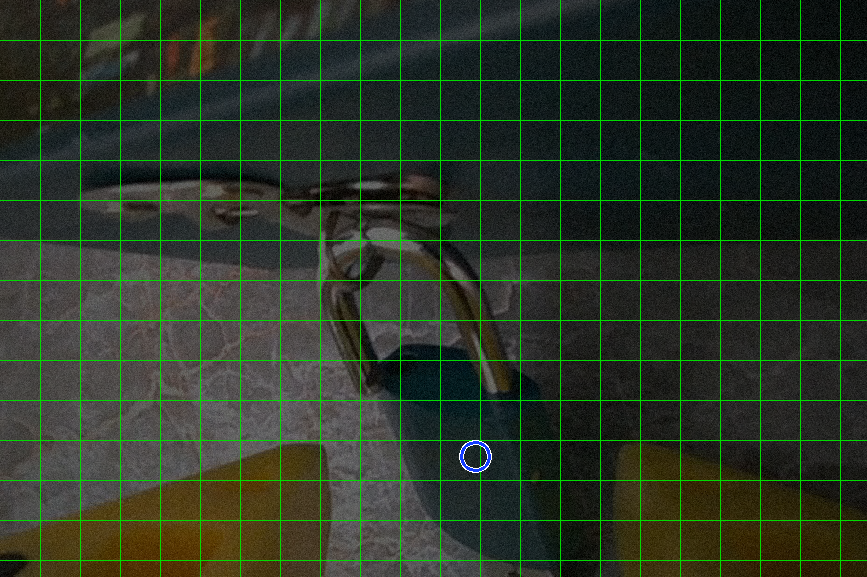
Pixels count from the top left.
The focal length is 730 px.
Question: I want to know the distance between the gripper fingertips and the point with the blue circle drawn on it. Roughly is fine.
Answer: 1 cm

